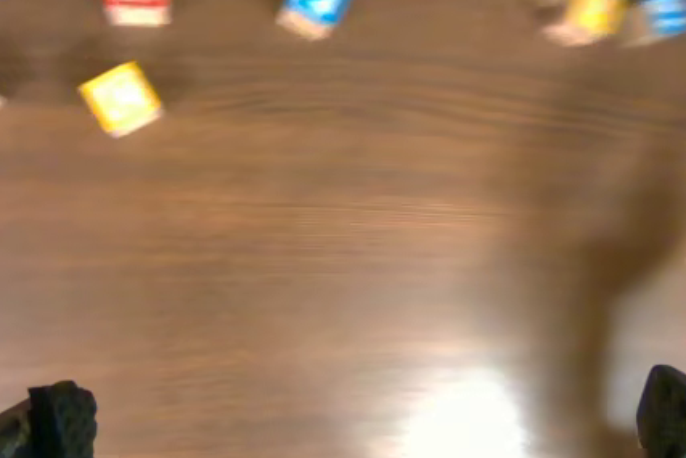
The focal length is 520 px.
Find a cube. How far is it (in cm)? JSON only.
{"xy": [119, 95], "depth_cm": 29.4}
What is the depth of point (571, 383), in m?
0.417
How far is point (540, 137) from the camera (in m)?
0.402
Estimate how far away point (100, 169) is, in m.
0.319
